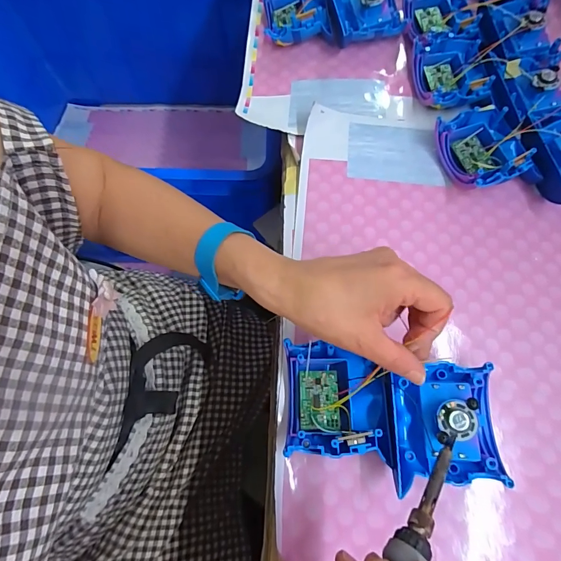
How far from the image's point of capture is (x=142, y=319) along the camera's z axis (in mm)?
427

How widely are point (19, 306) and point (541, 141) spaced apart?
17.39 inches

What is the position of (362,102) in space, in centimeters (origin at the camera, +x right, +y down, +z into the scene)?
(9.3, -20.3, 40.3)

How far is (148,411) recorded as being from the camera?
39.5 centimetres

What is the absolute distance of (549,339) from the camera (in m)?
0.323

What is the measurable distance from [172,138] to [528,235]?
0.877 m

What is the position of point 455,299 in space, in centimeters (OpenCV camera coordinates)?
(16.0, 1.6, 33.6)

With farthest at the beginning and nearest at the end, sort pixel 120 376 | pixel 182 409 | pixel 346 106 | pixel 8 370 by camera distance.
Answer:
1. pixel 182 409
2. pixel 346 106
3. pixel 120 376
4. pixel 8 370

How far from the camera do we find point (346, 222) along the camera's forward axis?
361 millimetres

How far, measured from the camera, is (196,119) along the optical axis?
37.14 inches

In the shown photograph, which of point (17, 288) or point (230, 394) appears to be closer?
point (17, 288)

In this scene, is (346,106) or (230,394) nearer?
(346,106)

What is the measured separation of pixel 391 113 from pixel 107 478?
47.9cm

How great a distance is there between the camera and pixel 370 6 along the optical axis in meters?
0.400

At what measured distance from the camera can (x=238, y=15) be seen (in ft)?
2.337

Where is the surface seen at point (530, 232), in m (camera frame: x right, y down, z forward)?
(0.245, -0.048, 0.354)

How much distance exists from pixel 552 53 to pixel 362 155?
0.805 ft

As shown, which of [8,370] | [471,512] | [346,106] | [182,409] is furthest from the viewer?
[182,409]

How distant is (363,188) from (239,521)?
0.458 m

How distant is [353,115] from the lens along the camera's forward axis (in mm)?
396

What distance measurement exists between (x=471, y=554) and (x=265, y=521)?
0.492ft

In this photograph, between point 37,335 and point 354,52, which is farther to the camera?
point 354,52

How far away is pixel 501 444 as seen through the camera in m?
0.297
